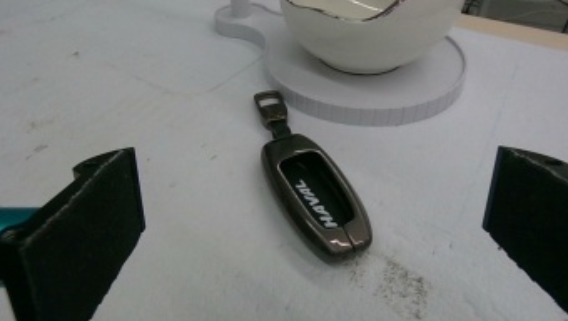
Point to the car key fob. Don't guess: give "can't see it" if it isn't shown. (316, 194)
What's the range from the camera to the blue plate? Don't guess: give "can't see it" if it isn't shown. can't see it
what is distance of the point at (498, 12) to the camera Approximately 1905mm.
